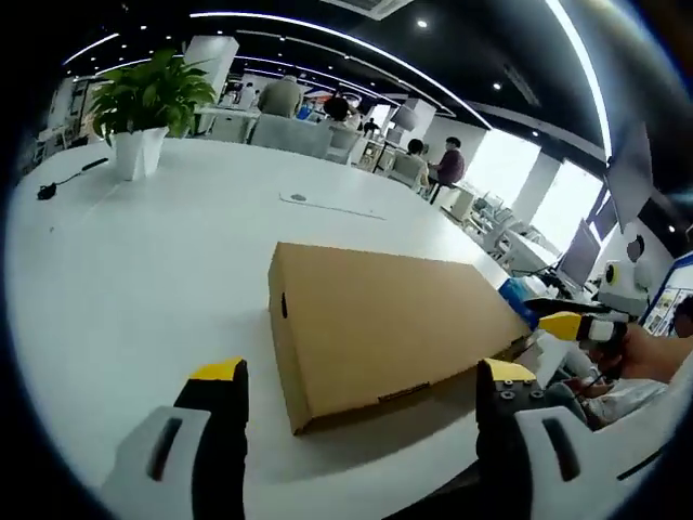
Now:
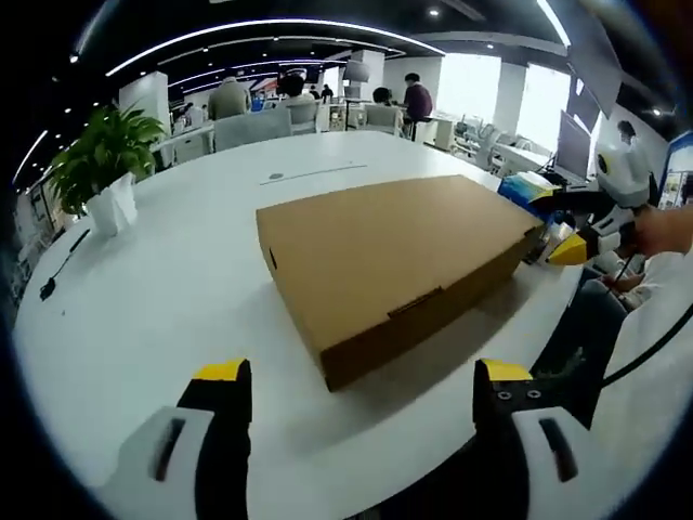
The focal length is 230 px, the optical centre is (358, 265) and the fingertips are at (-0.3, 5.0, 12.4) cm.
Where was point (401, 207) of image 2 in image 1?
[411, 287]
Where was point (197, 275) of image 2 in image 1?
[195, 270]
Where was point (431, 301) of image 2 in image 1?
[417, 392]
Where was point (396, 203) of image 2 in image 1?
[408, 281]
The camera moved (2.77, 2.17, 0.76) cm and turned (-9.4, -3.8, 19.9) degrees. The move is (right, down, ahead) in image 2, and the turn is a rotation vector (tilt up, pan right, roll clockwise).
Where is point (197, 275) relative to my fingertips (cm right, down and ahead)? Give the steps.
In image 1: (195, 270)
Lens distortion: too large to triangulate
Estimated depth ≈ 25.8 cm
Right of the camera ≈ -22.1 cm
Down from the camera ≈ 1.4 cm
Offset = (right, down, depth) − fingertips = (-22.1, 1.4, 25.8) − (-0.3, 5.0, 12.4) = (-21.8, -3.6, 13.4) cm
Between the fingers? no
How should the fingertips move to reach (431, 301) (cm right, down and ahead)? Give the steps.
In image 1: (417, 392)
Lens distortion: too large to triangulate
Estimated depth ≈ 13.9 cm
Right of the camera ≈ 4.6 cm
Down from the camera ≈ 2.3 cm
Offset = (right, down, depth) − fingertips = (4.6, 2.3, 13.9) − (-0.3, 5.0, 12.4) = (4.9, -2.7, 1.5) cm
Between the fingers? no
